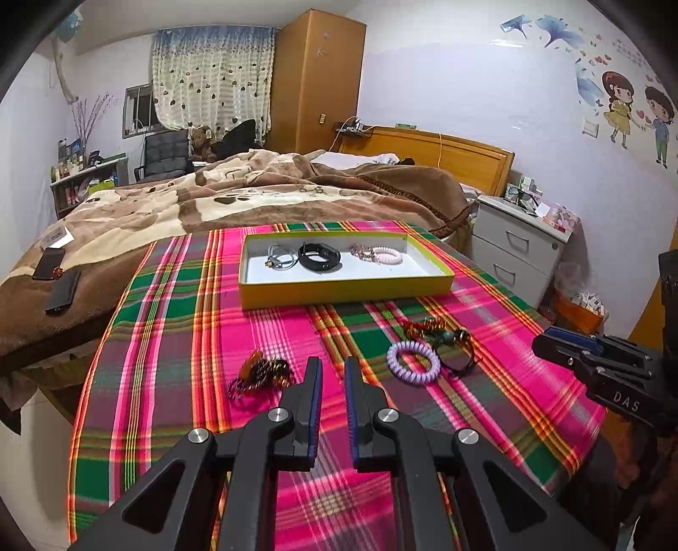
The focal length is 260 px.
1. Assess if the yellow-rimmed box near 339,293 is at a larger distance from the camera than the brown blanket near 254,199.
no
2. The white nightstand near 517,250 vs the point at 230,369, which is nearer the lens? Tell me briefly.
The point at 230,369.
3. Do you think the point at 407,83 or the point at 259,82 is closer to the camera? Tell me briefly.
The point at 407,83, by the look of it.
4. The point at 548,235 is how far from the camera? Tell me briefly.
Approximately 680 millimeters.
